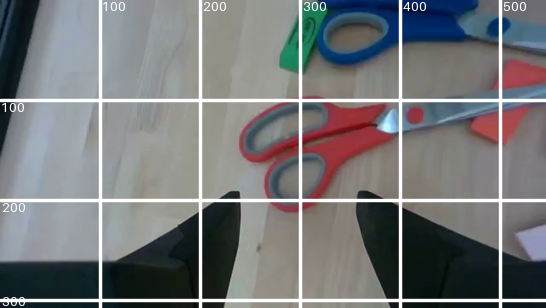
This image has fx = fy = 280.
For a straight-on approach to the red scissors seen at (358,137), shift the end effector 0.04 m right and 0.01 m up.
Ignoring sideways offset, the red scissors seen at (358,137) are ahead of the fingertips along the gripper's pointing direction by 0.07 m.
